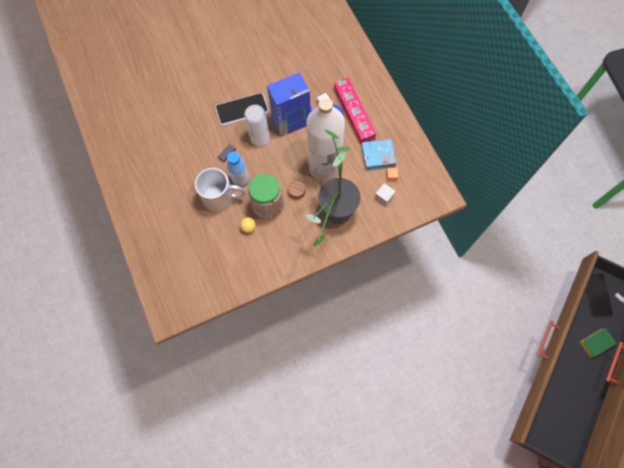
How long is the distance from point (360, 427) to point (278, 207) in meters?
0.974

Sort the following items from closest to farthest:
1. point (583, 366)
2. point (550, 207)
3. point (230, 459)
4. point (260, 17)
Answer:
point (260, 17) → point (583, 366) → point (230, 459) → point (550, 207)

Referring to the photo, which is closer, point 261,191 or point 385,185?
point 261,191

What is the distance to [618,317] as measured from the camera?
5.935 feet

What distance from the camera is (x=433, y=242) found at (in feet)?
7.003

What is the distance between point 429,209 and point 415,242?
0.729m

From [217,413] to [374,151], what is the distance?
3.682 feet

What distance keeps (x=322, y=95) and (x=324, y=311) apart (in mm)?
877

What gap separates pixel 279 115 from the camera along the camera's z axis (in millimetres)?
1391

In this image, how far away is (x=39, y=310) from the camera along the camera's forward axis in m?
2.074

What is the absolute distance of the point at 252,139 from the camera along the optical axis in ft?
4.785

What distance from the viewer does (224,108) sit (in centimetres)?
152.2

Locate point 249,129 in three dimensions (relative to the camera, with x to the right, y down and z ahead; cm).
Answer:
(-16.6, -27.5, 141.7)

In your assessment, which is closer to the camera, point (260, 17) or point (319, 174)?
point (319, 174)

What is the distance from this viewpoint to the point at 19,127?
2336mm

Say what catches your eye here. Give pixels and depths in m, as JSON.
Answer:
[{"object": "can", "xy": [257, 125], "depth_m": 1.377}, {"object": "bottle", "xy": [238, 170], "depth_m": 1.356}, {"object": "box", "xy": [378, 154], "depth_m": 1.447}, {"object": "phone", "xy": [238, 108], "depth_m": 1.521}]

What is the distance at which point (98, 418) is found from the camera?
194.1 cm

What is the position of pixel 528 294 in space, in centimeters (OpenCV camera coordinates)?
(83.1, 23.2, 206.1)
